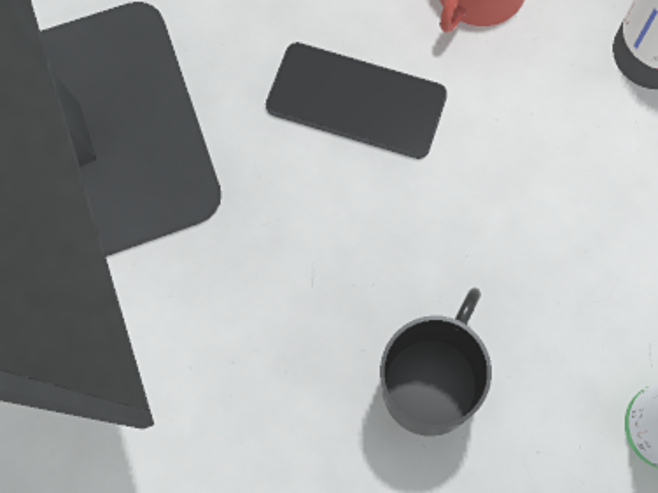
**Question:** camera to point [121, 201] distance pls
1) 788 millimetres
2) 404 millimetres
3) 1539 millimetres
4) 207 millimetres
**Answer:** 1) 788 millimetres

**Question:** Quick one: point [161, 102] nearer the lens than point [123, 329]?
1) No
2) Yes
**Answer:** 1) No

**Question:** Find the distance between point [301, 91] and the camera.
1) 804 millimetres
2) 1421 millimetres
**Answer:** 1) 804 millimetres

**Question:** How far into the scene is point [209, 186], counting from the camera?
1) 787 millimetres
2) 315 millimetres
3) 498 millimetres
4) 200 millimetres
**Answer:** 1) 787 millimetres

**Question:** What's the range from the camera to point [427, 289]?
1) 1276 millimetres
2) 762 millimetres
3) 2135 millimetres
**Answer:** 2) 762 millimetres

**Question:** What's the length of the vector from point [482, 476] to point [301, 91]?
1) 358 millimetres
2) 203 millimetres
**Answer:** 1) 358 millimetres

**Question:** Guess how far point [482, 476] is from the lens.
1) 723 millimetres
2) 400 millimetres
3) 1307 millimetres
4) 2361 millimetres
**Answer:** 1) 723 millimetres

